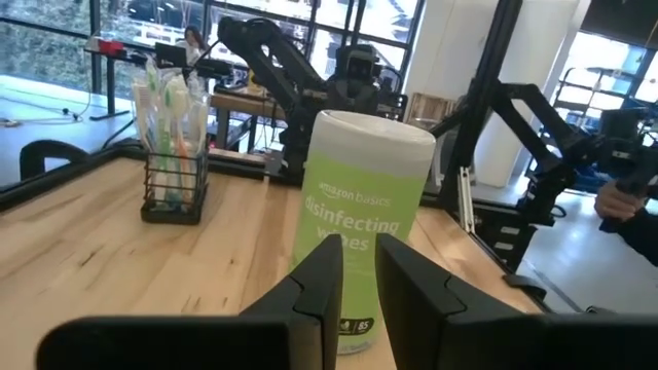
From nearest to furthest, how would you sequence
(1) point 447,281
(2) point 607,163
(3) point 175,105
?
(1) point 447,281 < (3) point 175,105 < (2) point 607,163

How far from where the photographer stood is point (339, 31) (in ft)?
13.964

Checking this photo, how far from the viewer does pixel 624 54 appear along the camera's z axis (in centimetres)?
409.6

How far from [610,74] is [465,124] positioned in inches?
193.43

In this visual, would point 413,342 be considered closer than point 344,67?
Yes

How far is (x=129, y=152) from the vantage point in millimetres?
698

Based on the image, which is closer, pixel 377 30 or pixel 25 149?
pixel 25 149

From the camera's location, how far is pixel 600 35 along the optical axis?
13.520 ft

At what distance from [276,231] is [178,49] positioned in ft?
12.426

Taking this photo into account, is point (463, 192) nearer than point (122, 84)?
Yes

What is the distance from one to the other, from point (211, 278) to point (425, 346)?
36.2 cm

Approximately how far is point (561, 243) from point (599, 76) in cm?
252.1

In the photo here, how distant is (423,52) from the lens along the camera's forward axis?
4268mm

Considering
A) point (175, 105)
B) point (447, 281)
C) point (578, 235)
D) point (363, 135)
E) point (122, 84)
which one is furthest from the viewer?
point (122, 84)

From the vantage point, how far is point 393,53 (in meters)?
4.317

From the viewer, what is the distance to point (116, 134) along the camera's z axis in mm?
3480

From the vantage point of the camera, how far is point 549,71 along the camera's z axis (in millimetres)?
4029

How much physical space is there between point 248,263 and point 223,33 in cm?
51.3

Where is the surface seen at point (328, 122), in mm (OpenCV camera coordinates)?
(-2, -53, 273)

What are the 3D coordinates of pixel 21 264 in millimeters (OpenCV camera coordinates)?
(-322, 80, 343)

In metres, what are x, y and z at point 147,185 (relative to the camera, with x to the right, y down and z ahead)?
(-0.257, -0.004, 0.464)

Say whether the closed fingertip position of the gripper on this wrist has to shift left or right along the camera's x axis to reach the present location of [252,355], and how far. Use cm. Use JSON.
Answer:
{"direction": "left", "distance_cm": 1.9}

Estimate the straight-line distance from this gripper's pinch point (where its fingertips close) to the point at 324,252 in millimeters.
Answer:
25

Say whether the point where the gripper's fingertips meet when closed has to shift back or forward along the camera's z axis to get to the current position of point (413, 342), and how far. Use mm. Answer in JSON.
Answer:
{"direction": "back", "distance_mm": 37}

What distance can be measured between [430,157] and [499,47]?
0.522 metres

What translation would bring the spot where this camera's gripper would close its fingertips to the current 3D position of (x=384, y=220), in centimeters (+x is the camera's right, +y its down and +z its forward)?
(3.5, 0.9, 17.7)

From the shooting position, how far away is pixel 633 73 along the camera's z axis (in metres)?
4.151
